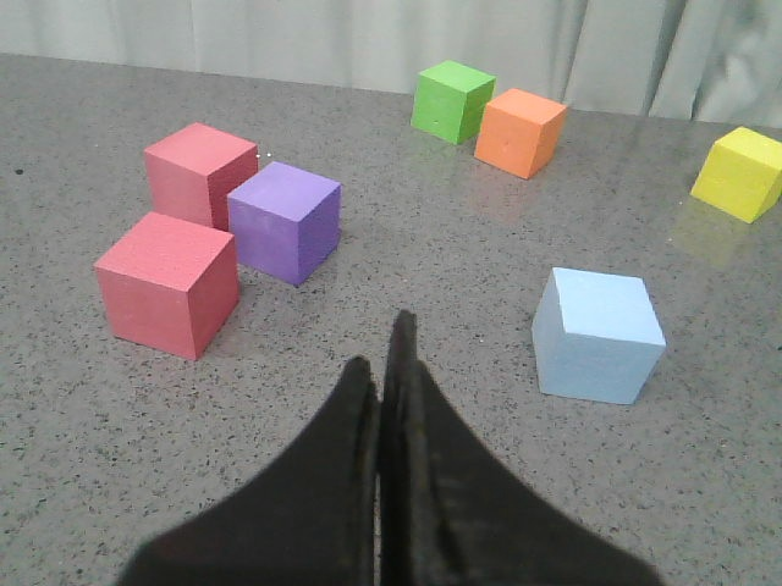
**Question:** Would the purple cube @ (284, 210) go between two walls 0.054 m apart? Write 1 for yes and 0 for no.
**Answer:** 0

